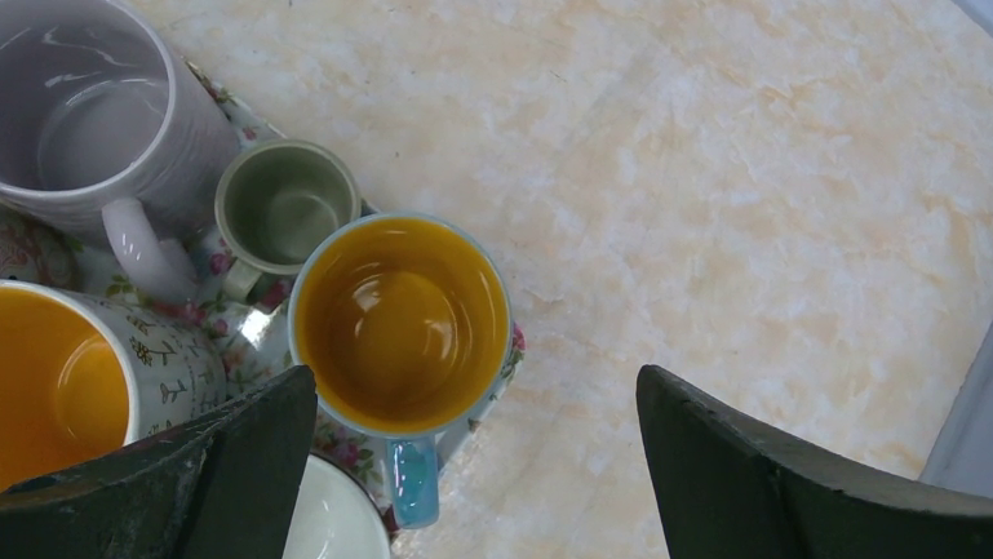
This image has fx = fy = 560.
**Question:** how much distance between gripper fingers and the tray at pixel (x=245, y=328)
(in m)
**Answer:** 0.202 m.

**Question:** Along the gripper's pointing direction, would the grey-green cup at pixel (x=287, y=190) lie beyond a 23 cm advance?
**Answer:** No.

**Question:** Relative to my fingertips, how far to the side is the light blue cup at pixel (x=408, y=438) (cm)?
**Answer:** Left by 2.6 cm.

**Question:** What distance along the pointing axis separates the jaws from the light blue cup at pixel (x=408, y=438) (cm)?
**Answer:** 1.2 cm.

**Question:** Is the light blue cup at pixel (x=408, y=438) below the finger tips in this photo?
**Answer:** Yes.

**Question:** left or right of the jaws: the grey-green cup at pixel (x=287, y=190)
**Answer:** Left.

